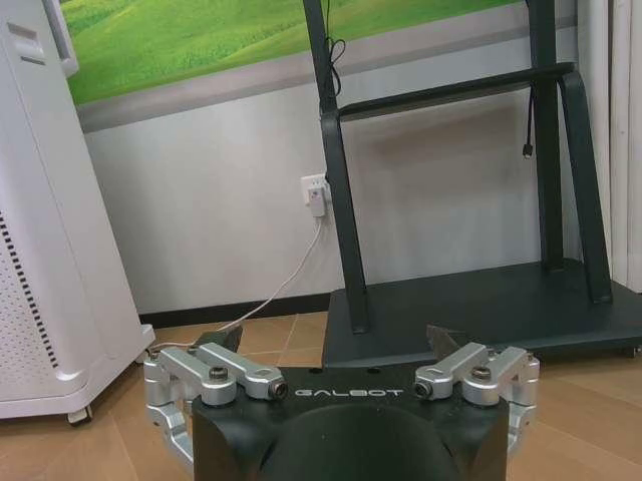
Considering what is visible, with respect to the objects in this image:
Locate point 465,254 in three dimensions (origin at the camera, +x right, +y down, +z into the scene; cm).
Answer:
(45.0, 3.1, 117.3)

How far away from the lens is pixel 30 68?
2.768ft

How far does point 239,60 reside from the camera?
3.660ft

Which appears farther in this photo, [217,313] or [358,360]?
[217,313]

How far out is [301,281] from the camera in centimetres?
126.7

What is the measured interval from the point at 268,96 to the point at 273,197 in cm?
29.5

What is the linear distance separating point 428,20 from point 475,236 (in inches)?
24.04

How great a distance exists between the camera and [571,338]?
29.37 inches

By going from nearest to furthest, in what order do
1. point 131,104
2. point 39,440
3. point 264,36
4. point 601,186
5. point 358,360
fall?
point 358,360 < point 39,440 < point 601,186 < point 264,36 < point 131,104

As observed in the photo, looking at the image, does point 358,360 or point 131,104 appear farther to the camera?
point 131,104

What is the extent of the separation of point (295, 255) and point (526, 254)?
2.267 feet

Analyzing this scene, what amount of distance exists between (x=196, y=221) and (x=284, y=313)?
413mm

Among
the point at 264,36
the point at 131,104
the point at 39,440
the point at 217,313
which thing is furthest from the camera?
the point at 217,313

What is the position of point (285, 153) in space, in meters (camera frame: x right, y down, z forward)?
(-0.090, -0.268, 1.168)

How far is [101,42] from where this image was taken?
3.781 feet

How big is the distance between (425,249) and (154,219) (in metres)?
0.869

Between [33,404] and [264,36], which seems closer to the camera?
[33,404]

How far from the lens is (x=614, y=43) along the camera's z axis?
0.866 m

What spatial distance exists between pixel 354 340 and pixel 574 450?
1.422 ft

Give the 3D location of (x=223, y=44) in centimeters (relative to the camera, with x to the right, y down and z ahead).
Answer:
(-26.3, -56.8, 111.0)

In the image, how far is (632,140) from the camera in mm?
902

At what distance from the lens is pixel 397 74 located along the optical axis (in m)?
1.071

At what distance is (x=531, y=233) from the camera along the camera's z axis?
1.133 metres
